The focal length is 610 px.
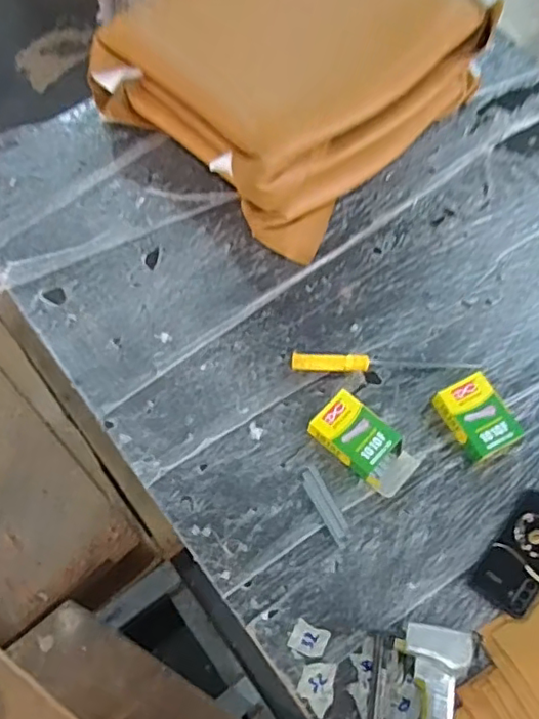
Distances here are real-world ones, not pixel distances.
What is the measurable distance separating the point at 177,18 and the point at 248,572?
857 millimetres

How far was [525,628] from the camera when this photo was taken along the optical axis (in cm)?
78.3

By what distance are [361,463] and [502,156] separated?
626 millimetres

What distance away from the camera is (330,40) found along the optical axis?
1.008 meters

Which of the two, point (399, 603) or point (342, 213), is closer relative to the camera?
point (399, 603)

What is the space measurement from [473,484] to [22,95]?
2.104 m

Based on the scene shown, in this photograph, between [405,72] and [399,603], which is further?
[405,72]

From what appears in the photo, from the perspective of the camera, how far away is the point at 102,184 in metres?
1.057

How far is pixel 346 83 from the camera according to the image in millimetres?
1011

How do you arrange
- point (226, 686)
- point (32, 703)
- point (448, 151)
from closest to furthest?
point (32, 703) → point (448, 151) → point (226, 686)

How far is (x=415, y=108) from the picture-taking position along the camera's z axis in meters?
1.033

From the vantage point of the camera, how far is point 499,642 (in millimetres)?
778

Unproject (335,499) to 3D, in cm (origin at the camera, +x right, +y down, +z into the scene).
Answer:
(9.2, 19.6, 84.5)

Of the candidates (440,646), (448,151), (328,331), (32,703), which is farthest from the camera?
(448,151)

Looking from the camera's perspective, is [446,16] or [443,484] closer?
[443,484]

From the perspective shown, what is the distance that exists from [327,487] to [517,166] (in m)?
0.663

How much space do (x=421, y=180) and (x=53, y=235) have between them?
2.067 feet

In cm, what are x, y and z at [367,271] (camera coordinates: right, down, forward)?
(15.8, -14.0, 100.3)

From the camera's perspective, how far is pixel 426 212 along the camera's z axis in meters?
1.049

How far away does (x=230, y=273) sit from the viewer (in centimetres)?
100.1

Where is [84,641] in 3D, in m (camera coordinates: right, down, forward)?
(-0.380, 0.580, 1.201)

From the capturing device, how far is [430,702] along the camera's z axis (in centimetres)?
71.9

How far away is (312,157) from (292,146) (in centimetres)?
4.5
